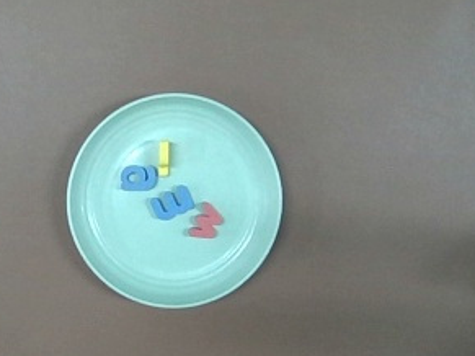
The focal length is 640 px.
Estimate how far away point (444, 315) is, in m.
0.639
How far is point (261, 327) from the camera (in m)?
0.633
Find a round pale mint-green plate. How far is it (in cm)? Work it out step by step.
Pixel: (142, 255)
Endpoints: (67, 200), (281, 200)
Size in pixels = 281 - 67 = 214 px
True size ~ 19.9 cm
Distance = focal length * true size / size in pixels = 640 * 19.9 / 214 = 59.5 cm
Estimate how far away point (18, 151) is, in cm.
60.1
